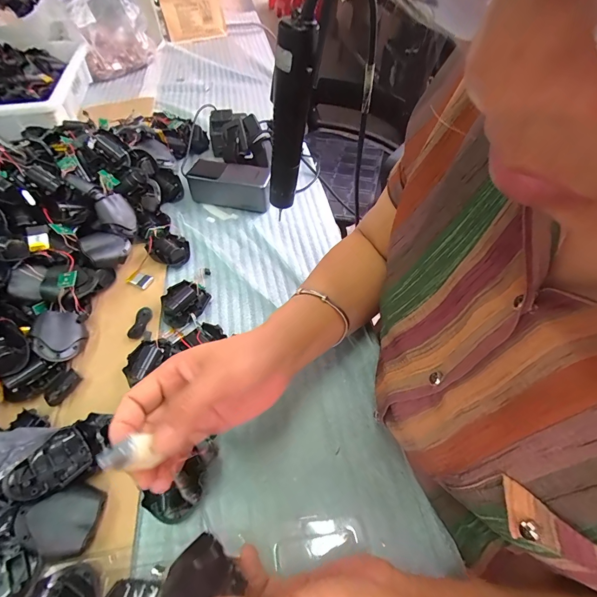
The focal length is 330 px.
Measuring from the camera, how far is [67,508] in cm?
27.4

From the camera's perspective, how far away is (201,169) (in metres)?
0.522

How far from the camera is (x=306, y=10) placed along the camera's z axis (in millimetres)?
287

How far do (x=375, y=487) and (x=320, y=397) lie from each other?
9.7cm

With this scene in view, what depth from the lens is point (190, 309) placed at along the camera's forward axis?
0.408m

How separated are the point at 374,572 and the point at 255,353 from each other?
0.522 ft

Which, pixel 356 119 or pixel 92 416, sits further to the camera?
pixel 356 119

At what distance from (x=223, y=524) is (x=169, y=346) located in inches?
7.22

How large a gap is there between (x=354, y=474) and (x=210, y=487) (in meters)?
0.133

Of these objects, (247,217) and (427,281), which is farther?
(247,217)

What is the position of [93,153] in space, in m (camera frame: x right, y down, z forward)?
(-0.297, -0.209, 0.480)

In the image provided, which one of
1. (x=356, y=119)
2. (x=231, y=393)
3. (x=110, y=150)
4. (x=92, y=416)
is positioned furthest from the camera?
(x=356, y=119)

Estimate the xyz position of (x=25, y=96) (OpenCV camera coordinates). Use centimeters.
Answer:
(-54.8, -40.7, 66.8)

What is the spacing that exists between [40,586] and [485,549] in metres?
0.346

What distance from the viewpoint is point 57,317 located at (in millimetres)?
376

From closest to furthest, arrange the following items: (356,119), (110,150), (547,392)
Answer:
(547,392)
(110,150)
(356,119)

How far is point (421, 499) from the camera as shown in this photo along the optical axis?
299mm

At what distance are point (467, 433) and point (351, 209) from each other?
35.09 inches

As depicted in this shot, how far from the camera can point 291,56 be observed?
0.303 metres

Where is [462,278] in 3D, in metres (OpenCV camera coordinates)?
(0.109, -0.013, 0.221)

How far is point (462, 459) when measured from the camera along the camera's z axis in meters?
0.218

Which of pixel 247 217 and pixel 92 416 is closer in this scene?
pixel 92 416

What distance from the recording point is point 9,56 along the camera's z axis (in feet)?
2.383
